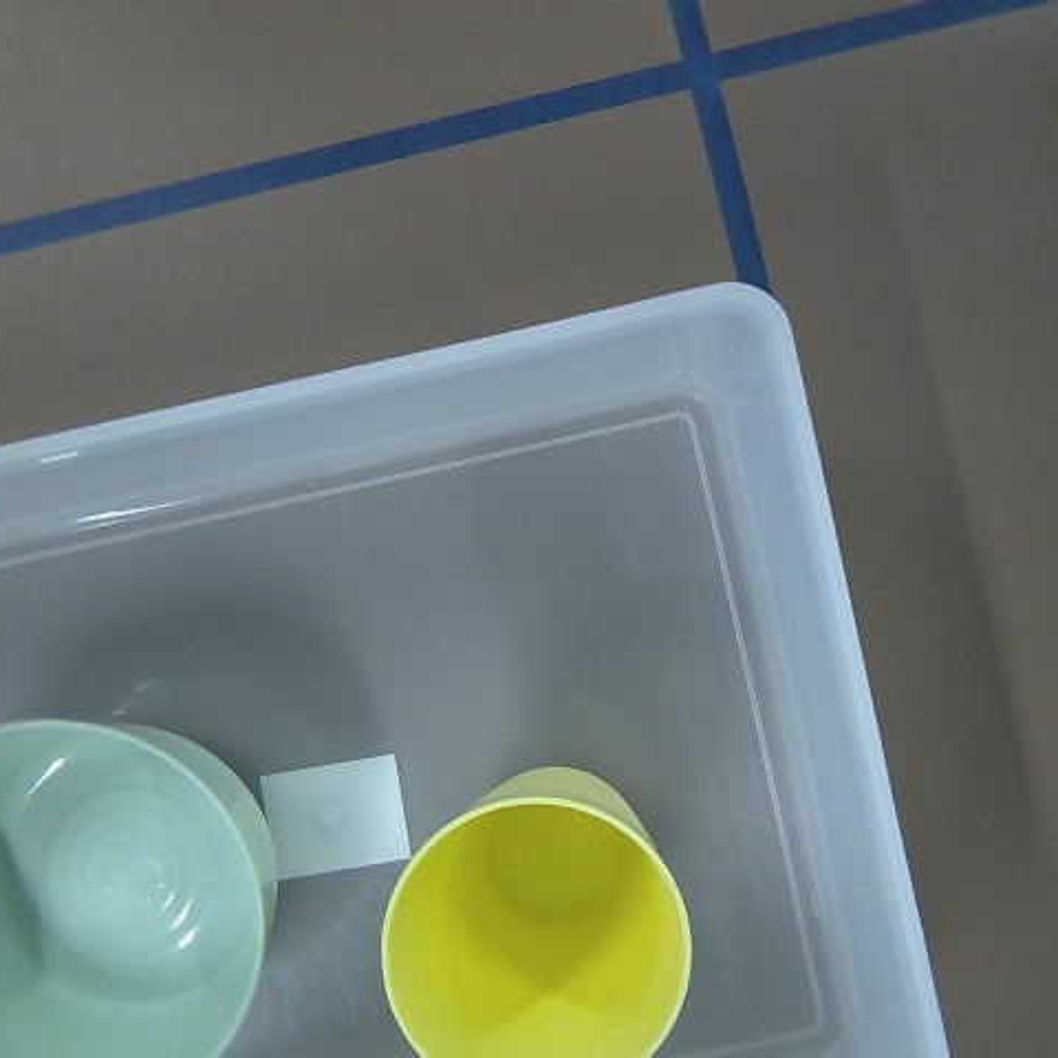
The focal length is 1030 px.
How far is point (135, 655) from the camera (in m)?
0.341
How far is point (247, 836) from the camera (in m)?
0.312
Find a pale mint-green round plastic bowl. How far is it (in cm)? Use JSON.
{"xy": [78, 880], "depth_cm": 33.3}
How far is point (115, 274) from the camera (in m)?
0.343
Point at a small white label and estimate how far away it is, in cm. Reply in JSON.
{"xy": [336, 810], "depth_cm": 33.9}
